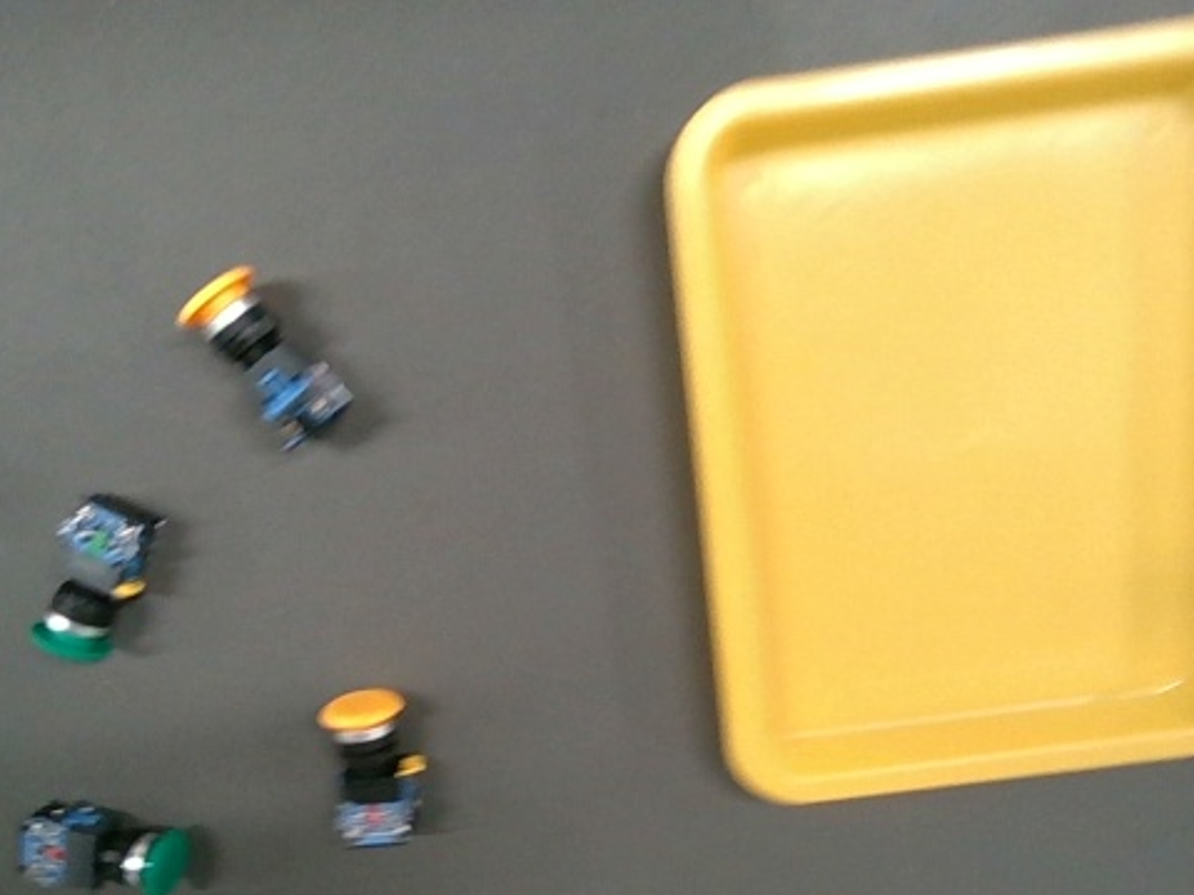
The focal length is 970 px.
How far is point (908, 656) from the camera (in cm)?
49.3
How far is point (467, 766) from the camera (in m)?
0.515
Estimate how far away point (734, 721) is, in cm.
47.4
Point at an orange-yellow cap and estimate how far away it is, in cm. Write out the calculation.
Pixel: (230, 285)
Edge pixels: (181, 322), (251, 270)
Apparent size = √((251 − 181)² + (322 − 270)²) = 87 px
True size ≈ 3.9 cm
Distance from the camera = focal length × true size / apparent size = 970 × 3.9 / 87 = 43.5 cm
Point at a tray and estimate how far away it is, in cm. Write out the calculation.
Pixel: (983, 280)
Edge pixels: (971, 53), (1046, 772)
Apparent size = √((1046 − 971)² + (772 − 53)²) = 723 px
True size ≈ 33.6 cm
Distance from the camera = focal length × true size / apparent size = 970 × 33.6 / 723 = 45.1 cm
